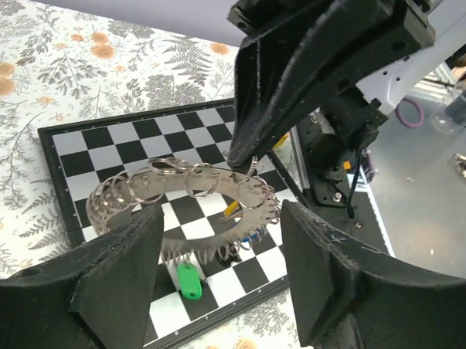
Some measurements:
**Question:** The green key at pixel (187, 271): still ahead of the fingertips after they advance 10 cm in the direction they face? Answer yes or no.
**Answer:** No.

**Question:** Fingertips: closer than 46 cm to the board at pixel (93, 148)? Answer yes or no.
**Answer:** Yes.

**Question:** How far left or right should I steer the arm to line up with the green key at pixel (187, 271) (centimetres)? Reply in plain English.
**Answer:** The lateral offset of the green key at pixel (187, 271) from the gripper fingertips is 4.1 cm to the left.

